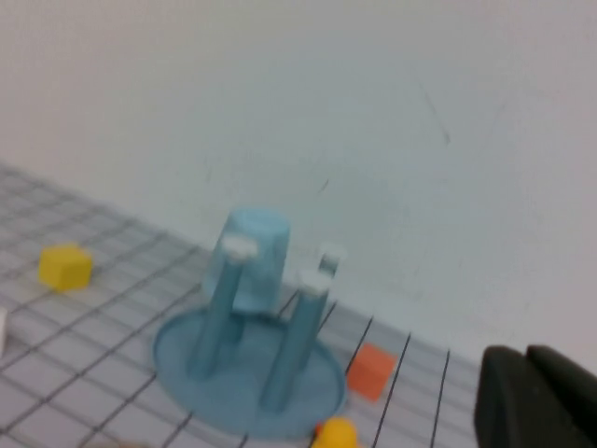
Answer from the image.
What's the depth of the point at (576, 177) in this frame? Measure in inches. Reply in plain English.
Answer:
I'd estimate 19.9 in.
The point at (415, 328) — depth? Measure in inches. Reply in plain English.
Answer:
About 23.7 in.
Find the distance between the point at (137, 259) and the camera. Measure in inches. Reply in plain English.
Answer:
It's 22.8 in away.
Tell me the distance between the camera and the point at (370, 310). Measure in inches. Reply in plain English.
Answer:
That's 24.0 in.
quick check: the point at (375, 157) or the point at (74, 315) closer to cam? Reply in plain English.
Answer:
It's the point at (74, 315).
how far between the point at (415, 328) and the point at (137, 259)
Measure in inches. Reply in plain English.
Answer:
That's roughly 11.8 in.
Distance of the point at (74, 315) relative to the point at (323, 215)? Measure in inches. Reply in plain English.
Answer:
Somewhere around 10.2 in.
